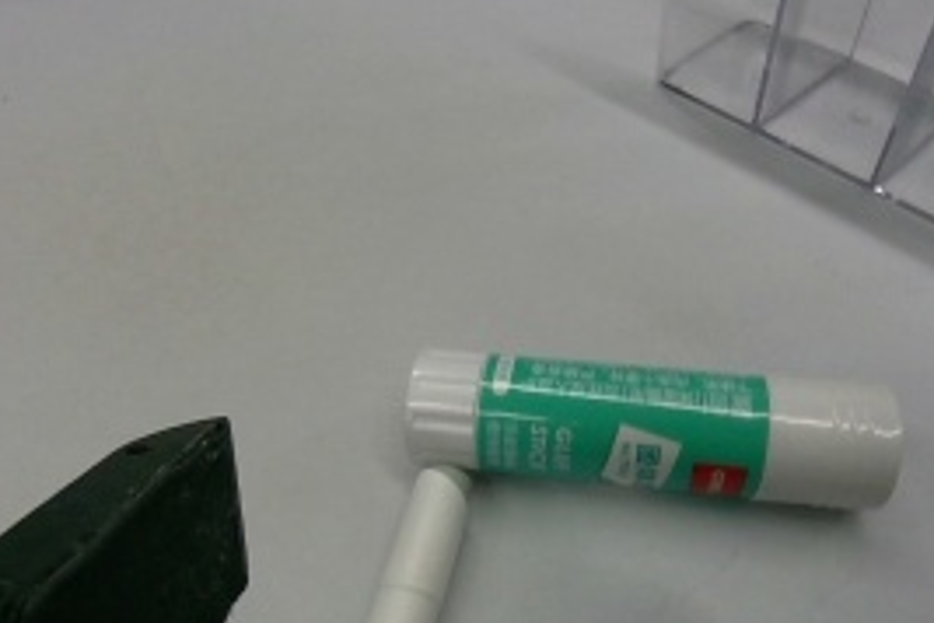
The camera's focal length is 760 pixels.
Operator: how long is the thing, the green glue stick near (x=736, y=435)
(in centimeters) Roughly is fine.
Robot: About 10 cm.
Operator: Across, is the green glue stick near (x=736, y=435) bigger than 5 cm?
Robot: No.
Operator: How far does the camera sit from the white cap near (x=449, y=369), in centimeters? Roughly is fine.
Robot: About 16 cm.
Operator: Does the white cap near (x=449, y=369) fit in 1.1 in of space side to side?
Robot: Yes.
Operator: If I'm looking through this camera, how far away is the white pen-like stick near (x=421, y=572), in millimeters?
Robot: About 144 mm.
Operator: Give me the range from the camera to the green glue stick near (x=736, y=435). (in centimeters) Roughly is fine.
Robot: About 15 cm.
